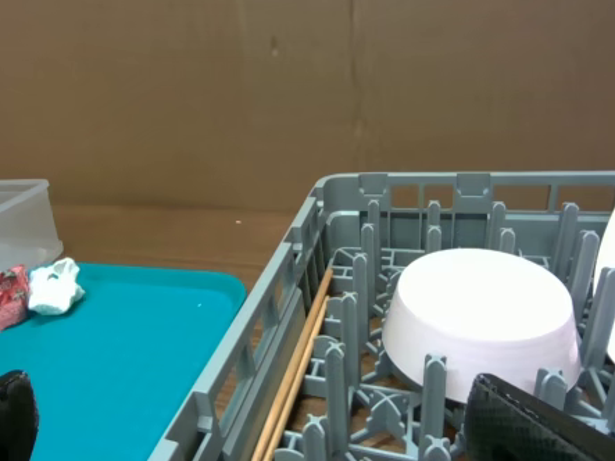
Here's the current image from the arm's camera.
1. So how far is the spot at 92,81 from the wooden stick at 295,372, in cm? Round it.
59
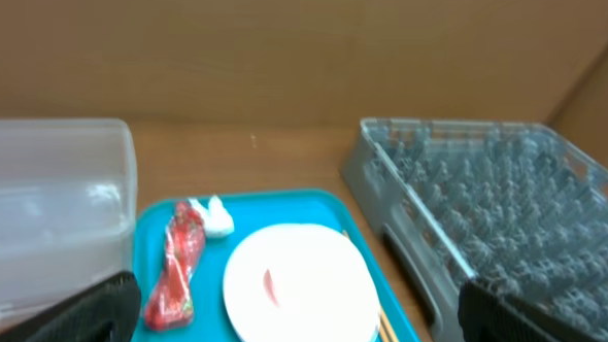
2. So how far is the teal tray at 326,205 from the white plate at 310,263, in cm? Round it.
13
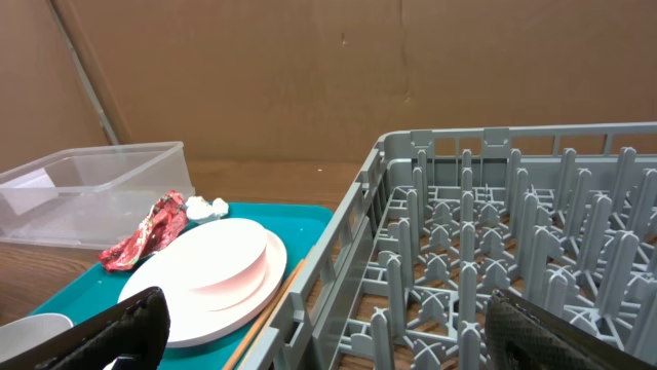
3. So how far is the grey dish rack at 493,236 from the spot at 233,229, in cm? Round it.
29
